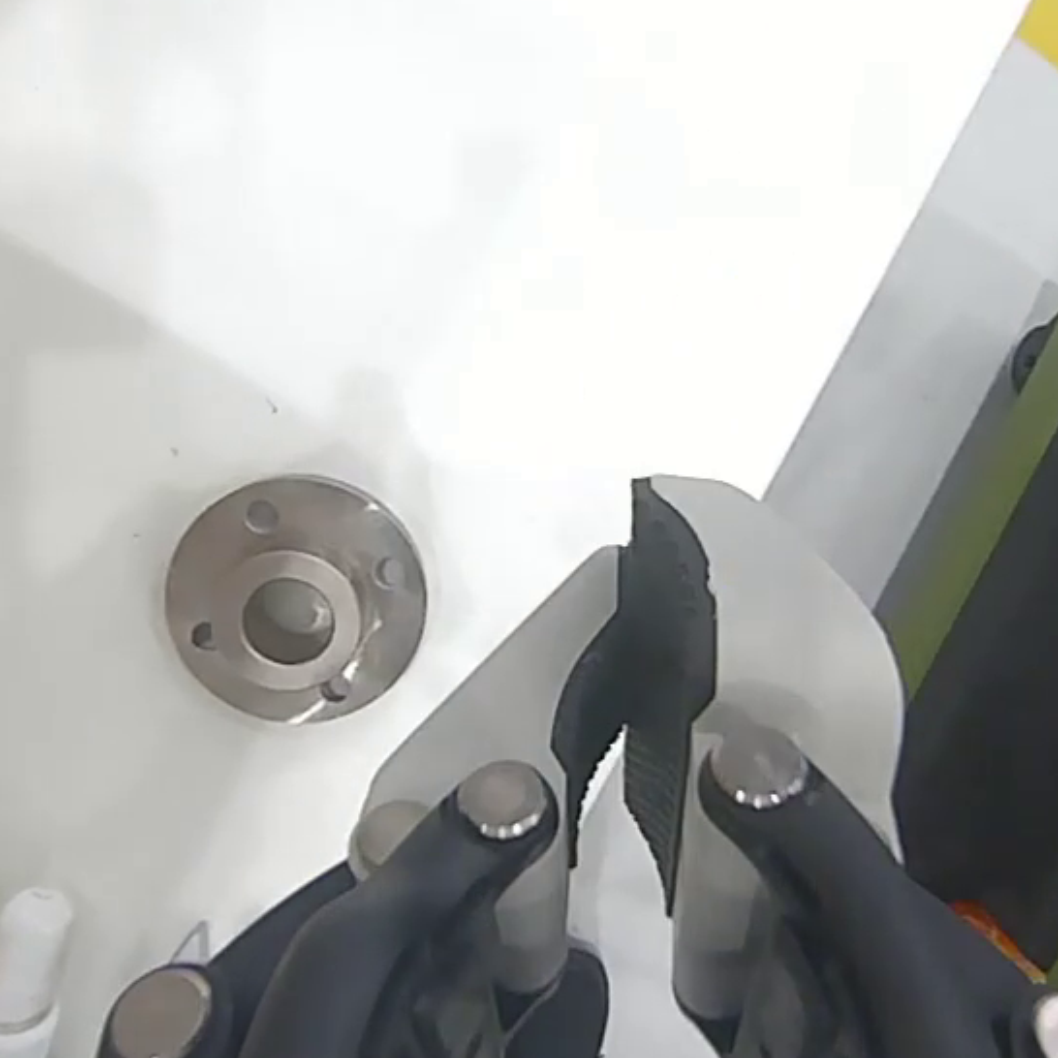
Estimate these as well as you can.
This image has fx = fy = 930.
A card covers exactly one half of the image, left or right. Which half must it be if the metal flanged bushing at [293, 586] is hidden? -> left
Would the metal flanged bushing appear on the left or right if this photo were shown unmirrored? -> left
